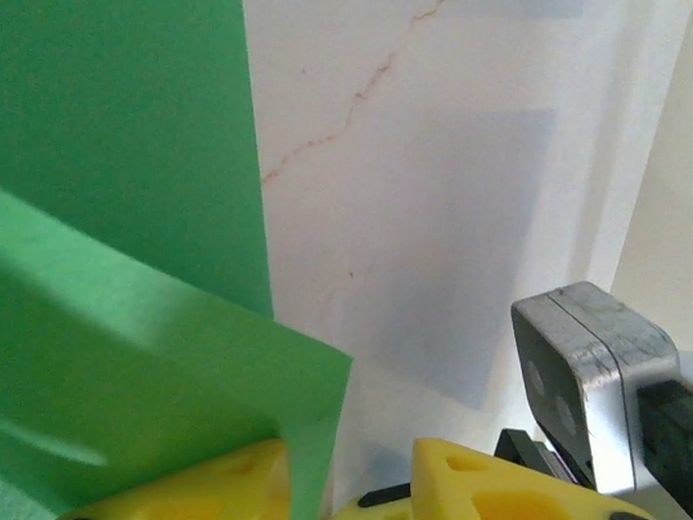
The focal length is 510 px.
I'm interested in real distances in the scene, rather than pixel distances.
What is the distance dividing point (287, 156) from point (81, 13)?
0.148ft

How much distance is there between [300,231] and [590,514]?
7.5cm

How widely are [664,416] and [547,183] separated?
0.173 m

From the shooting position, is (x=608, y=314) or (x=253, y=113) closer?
(x=253, y=113)

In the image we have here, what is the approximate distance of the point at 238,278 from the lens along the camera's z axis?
0.328 ft

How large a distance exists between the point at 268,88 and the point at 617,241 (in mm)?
506

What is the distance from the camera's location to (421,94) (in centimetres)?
13.9

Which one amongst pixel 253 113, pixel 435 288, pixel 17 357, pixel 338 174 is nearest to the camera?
pixel 17 357

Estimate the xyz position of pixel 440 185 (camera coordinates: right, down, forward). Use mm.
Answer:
(30, -23, 162)

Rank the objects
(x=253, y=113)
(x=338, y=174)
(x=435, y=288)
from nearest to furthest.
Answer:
(x=253, y=113) → (x=338, y=174) → (x=435, y=288)

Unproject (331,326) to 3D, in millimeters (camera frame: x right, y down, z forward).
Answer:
(-4, 17, 132)

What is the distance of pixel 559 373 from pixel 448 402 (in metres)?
0.107

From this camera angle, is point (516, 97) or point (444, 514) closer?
point (444, 514)

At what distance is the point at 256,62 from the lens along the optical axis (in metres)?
0.091

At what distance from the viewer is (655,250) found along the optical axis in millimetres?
577

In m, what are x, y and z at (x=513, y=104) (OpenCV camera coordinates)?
(0.064, -0.059, 0.195)

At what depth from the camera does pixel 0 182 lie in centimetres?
6.2

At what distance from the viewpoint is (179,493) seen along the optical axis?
69 mm

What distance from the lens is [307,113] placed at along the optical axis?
105mm

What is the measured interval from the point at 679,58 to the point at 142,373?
66.3 cm

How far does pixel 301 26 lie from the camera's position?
0.098m

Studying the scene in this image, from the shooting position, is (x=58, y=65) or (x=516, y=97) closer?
(x=58, y=65)

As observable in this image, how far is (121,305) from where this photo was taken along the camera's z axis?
72mm
